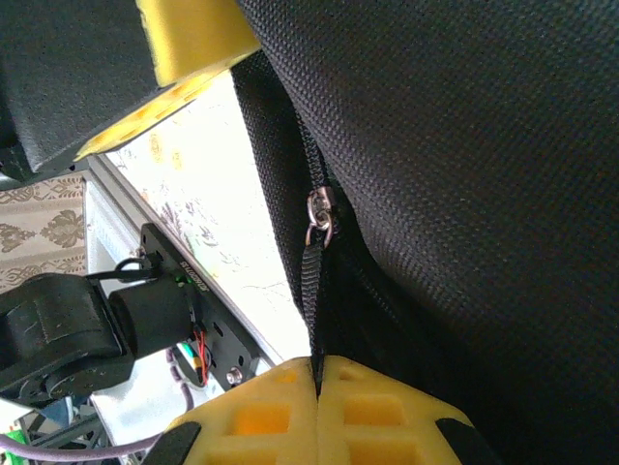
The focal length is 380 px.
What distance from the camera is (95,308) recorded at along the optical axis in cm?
28.0

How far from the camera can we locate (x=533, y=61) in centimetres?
6.3

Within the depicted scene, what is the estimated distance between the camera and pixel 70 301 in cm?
27.0

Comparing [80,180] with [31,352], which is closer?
[31,352]

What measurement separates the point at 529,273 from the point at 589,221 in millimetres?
12

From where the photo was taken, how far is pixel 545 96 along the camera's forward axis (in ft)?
0.204

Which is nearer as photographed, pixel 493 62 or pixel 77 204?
pixel 493 62

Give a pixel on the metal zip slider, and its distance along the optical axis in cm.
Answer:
(318, 218), 10.0 cm

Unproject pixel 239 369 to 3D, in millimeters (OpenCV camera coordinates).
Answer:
(-60, 112, 309)

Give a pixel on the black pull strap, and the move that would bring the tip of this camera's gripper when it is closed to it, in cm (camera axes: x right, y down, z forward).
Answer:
(311, 291), offset (-0.1, -2.1, 0.3)

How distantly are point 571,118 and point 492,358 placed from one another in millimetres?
45

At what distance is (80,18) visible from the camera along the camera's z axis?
0.076 meters

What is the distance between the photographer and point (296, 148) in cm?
10.4

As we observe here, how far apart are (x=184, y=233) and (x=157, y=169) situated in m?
0.073

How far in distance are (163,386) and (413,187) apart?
1.603 ft

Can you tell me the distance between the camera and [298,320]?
25.6 centimetres

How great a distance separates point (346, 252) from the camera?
99 millimetres

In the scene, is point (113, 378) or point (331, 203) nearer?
point (331, 203)

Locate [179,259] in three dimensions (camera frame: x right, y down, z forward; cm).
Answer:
(-12.6, 2.6, 35.8)
